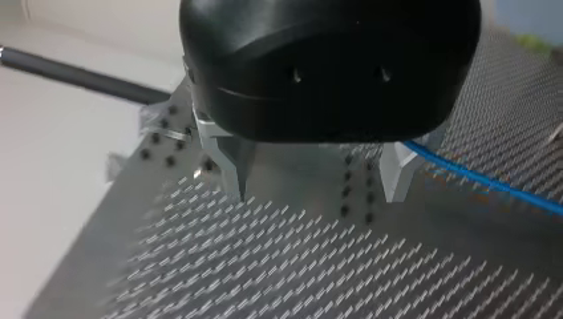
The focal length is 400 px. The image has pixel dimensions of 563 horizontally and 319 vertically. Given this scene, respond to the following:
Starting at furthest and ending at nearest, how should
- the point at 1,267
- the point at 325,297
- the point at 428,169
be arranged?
1. the point at 1,267
2. the point at 428,169
3. the point at 325,297

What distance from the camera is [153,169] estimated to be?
45.2 centimetres

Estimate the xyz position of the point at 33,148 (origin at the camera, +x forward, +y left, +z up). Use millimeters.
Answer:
(1296, 807, 76)

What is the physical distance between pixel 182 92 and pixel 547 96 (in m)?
0.751

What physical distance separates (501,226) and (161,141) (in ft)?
1.455

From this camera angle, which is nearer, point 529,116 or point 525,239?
point 525,239

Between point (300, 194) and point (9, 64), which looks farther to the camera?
point (9, 64)

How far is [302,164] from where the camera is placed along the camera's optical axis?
1.697 ft

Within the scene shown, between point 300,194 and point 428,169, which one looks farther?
point 428,169

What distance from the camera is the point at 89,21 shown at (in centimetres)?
173.2

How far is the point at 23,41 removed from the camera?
1.666 meters

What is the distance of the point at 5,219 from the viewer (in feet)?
3.588

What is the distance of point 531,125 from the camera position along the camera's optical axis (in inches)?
29.05

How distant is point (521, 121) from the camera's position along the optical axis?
0.739m

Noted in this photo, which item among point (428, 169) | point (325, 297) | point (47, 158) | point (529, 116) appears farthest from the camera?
point (47, 158)

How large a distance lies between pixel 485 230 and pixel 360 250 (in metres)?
0.184

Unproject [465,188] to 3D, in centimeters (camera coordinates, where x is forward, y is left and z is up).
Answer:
(56.4, -25.0, -2.2)

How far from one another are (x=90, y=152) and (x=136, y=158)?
99.5 cm

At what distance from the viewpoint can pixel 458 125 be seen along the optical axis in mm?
677

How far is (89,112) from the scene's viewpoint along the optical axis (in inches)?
57.76

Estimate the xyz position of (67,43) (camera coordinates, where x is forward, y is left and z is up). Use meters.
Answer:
(1.733, 0.937, 0.551)

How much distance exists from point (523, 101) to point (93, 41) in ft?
5.580

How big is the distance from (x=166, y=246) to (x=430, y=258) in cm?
28.8
